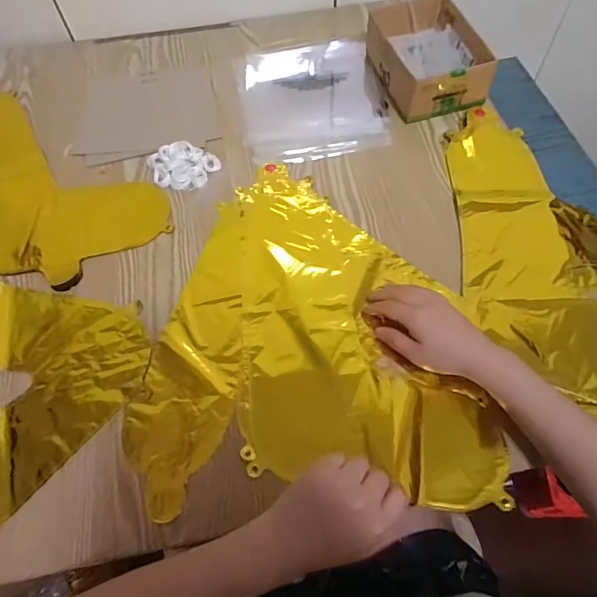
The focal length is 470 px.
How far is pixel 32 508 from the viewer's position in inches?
17.28

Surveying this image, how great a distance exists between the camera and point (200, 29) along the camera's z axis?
820 mm

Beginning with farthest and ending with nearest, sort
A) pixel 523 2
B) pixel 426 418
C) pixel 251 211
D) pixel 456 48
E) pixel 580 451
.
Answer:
pixel 523 2 → pixel 456 48 → pixel 251 211 → pixel 426 418 → pixel 580 451

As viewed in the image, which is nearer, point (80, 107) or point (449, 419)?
point (449, 419)

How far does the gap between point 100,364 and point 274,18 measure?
26.30 inches

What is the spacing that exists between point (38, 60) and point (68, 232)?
0.358m

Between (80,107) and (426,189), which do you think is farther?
(80,107)

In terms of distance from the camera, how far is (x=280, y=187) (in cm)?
62.5

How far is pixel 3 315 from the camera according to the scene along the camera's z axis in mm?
537

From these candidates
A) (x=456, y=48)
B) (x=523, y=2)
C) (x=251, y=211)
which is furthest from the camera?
(x=523, y=2)

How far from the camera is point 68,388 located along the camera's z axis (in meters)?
0.490

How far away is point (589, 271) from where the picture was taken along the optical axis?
1.809 feet

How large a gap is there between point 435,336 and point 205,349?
243 millimetres

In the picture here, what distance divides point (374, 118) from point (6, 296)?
21.26 inches

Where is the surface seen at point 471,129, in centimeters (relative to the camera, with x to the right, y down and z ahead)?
(24.1, -23.5, 65.2)

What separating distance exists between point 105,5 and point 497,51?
2.945ft

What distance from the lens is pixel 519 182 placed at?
23.49 inches

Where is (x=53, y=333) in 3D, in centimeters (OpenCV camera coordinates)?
(-27.4, 3.9, 52.3)

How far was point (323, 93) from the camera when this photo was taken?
0.705m

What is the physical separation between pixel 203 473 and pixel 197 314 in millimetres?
172

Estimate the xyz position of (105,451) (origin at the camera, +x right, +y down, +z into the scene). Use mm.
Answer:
(-190, 151, 462)

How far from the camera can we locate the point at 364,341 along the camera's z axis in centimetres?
51.1

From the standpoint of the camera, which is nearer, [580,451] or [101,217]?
[580,451]
